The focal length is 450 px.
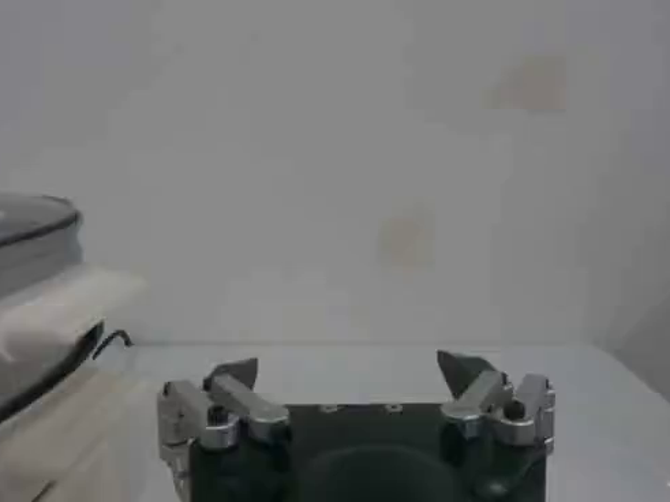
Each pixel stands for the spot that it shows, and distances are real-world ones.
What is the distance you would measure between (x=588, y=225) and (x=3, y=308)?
0.582m

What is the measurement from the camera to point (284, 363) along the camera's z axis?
54.3cm

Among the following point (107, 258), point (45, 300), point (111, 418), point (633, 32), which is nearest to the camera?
point (45, 300)

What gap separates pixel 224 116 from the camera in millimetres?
520

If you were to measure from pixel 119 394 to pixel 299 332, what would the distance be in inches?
14.03

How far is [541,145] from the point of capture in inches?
20.58

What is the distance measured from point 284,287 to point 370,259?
11.6 cm

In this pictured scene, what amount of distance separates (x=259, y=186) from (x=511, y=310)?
1.170 ft

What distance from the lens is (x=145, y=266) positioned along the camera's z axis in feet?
1.870

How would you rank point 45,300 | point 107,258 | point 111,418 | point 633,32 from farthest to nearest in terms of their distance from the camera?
1. point 107,258
2. point 633,32
3. point 111,418
4. point 45,300

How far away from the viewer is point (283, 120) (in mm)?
520

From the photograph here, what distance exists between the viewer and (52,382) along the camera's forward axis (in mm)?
213

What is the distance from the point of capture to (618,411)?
1.454ft

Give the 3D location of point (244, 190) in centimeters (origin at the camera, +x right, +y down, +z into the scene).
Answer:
(-11.0, -7.4, 54.2)

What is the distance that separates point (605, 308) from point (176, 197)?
562mm

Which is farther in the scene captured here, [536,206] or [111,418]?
[536,206]

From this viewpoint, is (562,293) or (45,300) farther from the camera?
(562,293)

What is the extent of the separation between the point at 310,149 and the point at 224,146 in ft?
0.336

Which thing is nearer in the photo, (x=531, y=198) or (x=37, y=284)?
(x=37, y=284)

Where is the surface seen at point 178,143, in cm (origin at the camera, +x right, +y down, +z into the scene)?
(-18.7, -12.7, 52.9)

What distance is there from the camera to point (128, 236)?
0.560 metres

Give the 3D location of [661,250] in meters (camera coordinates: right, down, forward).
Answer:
(0.405, -0.001, 0.552)

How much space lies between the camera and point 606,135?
0.519 meters
